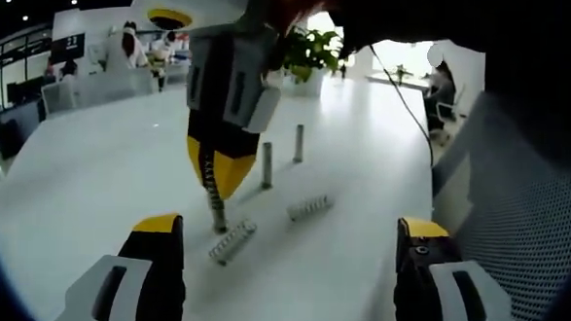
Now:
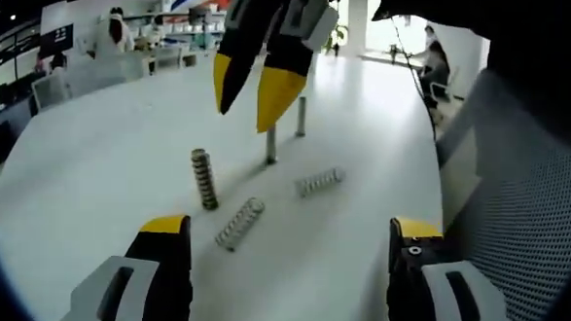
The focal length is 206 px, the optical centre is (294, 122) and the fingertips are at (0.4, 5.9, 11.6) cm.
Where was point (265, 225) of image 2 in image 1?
[257, 244]
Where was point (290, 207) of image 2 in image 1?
[281, 229]
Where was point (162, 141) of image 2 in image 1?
[168, 159]
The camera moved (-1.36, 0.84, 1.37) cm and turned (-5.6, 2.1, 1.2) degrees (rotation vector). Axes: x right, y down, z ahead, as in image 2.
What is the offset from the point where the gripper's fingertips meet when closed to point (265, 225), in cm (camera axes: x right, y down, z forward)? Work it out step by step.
In image 1: (257, 244)
Lens distortion: too large to triangulate
Depth ≈ 15.3 cm
Right of the camera ≈ -2.4 cm
Down from the camera ≈ 8.5 cm
Offset = (right, down, depth) − fingertips = (-2.4, 8.5, 15.3) − (0.4, 5.9, 11.6) = (-2.8, 2.6, 3.7) cm
Would closing now pinch that exact spot? no
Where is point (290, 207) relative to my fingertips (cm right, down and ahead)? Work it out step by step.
In image 1: (281, 229)
Lens distortion: small
With the camera's turn undone = (281, 229) rotated by (5.6, -2.1, -1.2) degrees = (276, 205)
Shift in x = 276 − 290 = -14 px
Pixels from centre = 276 − 294 = -18 px
Depth = (focal length × move right − pixels from centre × move ahead) ÷ shift = (206 × (-1.36) − (-18) × 1.37) ÷ (-14) = (-280.16 − (-24.66)) ÷ (-14) = -255.5 ÷ (-14) = 18.2 cm
Right of the camera ≈ -0.4 cm
Down from the camera ≈ 8.0 cm
Offset = (right, down, depth) − fingertips = (-0.4, 8.0, 18.2) − (0.4, 5.9, 11.6) = (-0.8, 2.1, 6.6) cm
Would closing now pinch that exact spot? no
